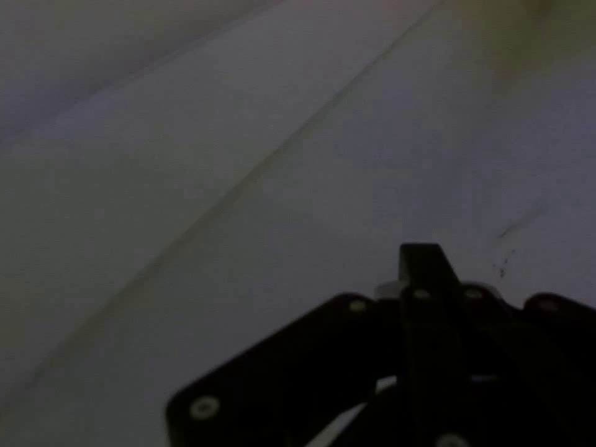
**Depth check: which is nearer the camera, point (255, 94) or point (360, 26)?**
Point (255, 94).

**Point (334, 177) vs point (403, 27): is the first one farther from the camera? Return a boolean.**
False

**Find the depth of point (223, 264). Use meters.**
0.280m.

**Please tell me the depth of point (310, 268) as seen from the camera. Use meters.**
0.321m.

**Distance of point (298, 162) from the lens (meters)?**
0.337m.

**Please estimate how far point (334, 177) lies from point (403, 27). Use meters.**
0.227m.

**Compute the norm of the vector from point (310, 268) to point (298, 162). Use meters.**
0.079m.

